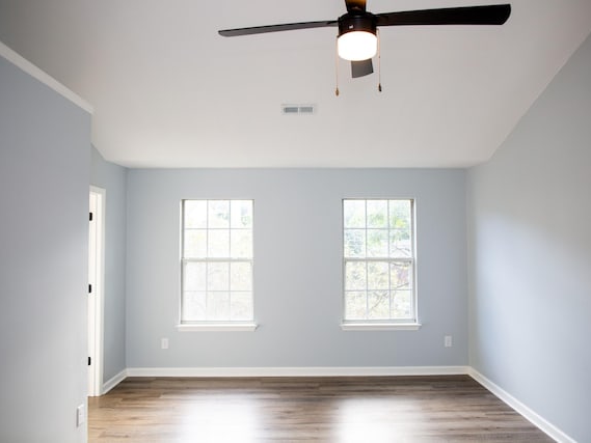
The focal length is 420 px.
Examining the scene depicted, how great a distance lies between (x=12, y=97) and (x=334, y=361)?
3.87 meters

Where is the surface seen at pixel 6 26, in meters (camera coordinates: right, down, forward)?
(-1.88, -1.27, 2.76)

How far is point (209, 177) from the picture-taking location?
4.80m

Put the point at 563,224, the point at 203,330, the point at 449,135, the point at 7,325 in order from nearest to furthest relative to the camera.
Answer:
1. the point at 7,325
2. the point at 563,224
3. the point at 449,135
4. the point at 203,330

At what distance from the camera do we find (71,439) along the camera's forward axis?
259 centimetres

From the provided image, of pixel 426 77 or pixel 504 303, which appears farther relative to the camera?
pixel 504 303

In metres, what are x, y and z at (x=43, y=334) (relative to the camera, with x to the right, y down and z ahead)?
(-1.39, 0.62, 2.34)

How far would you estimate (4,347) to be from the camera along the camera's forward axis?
79.9 inches

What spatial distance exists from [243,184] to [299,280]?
1.26 metres

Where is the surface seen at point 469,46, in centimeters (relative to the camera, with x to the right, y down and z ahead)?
(122, -122, 295)

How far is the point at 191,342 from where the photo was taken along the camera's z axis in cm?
473

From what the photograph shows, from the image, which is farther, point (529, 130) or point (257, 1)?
point (529, 130)

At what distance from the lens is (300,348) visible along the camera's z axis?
4.73 meters

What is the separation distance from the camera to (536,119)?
11.3ft

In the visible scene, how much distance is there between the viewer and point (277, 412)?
3717 millimetres

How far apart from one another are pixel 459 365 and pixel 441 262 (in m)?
1.16

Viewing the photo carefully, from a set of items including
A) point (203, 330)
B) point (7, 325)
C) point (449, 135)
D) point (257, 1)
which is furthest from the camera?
point (203, 330)

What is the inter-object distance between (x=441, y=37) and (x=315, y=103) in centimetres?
110

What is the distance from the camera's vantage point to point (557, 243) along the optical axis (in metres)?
3.22

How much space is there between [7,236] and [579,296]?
353cm

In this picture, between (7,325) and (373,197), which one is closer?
(7,325)

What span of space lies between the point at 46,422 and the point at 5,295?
32.3 inches

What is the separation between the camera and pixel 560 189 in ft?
10.4
